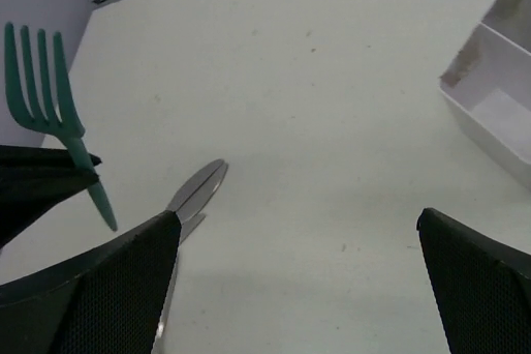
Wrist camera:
What's the along-axis gap between the gripper tips and the fork located at x=66, y=128? (in cm) Roughly is fine. Tell me briefly. About 3 cm.
How far across, left or right, is the fork located at x=66, y=128 from the jaws? (in cm) Roughly is fine. Answer in a sentence. It's 9 cm left.
